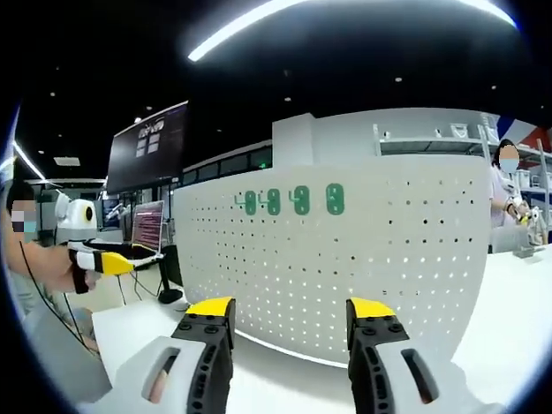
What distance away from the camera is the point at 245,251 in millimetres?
352

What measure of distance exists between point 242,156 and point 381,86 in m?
3.134

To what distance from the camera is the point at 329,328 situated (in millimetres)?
259

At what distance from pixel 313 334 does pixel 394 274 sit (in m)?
0.182

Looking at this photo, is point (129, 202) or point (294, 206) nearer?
point (294, 206)

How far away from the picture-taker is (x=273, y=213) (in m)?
0.313

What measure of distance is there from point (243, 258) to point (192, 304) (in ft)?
1.078

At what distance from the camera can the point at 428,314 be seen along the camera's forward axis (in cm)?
17.2

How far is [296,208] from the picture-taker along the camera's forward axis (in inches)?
11.43

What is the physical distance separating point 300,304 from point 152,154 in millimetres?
791

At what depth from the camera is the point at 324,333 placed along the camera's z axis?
0.264 metres

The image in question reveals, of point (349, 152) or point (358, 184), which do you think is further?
point (349, 152)

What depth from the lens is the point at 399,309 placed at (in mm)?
199

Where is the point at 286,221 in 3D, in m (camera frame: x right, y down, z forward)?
(0.017, 0.023, 0.300)

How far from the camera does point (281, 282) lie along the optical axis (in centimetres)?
30.9

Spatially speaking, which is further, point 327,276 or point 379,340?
point 327,276

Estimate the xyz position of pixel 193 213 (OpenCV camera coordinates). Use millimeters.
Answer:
(-210, 15, 446)

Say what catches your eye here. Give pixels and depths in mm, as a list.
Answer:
- dark wall screen (145,146): 667 mm
